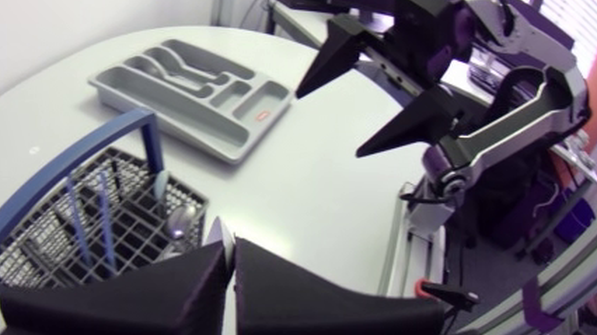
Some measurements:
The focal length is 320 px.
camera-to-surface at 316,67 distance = 27 centimeters
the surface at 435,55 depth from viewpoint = 24 centimeters
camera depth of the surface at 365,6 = 127 centimeters
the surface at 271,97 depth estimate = 71 centimeters
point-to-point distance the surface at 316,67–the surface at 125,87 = 51 centimeters
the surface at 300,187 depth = 54 centimeters
